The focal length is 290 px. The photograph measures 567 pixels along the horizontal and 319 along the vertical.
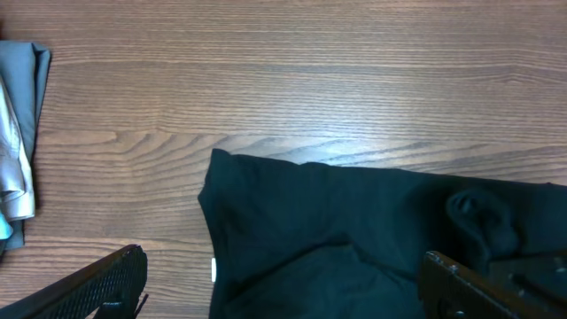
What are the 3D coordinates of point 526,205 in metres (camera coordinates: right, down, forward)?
(0.275, 0.051, 0.324)

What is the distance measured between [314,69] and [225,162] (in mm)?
157

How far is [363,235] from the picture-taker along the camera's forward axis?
325mm

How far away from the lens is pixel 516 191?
12.97 inches

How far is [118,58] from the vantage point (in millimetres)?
351

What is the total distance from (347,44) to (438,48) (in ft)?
0.384

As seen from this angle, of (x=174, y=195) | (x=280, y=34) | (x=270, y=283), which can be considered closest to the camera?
(x=270, y=283)

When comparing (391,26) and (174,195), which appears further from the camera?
(391,26)

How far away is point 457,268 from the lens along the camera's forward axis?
7.8cm

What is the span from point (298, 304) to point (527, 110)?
1.191ft

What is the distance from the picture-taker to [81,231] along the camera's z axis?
32.3cm

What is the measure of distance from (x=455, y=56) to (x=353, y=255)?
0.917 feet

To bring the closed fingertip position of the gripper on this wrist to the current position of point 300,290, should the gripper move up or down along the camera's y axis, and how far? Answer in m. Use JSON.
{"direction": "down", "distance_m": 0.104}

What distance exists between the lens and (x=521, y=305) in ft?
0.198

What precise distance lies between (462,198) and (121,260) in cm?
34.8

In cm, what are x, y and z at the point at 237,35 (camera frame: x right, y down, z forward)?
(-5.9, -15.6, 35.9)

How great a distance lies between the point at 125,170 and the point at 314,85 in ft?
0.807

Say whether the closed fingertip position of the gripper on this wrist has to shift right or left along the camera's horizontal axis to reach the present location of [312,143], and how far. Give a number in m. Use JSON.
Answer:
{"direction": "right", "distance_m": 0.033}

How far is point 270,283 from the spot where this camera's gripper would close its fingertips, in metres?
0.230

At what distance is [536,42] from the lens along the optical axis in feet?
1.205

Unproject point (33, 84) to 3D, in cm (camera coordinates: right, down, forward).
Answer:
(-28.8, -8.7, 32.6)

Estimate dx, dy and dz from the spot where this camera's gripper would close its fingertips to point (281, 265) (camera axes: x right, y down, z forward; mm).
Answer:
(-3, 79, 215)

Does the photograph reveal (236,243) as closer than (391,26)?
Yes

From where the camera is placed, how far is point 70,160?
1.093 ft

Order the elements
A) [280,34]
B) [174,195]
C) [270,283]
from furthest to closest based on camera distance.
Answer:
[280,34] → [174,195] → [270,283]

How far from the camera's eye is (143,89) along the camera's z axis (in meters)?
0.347

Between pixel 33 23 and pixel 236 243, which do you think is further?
pixel 33 23
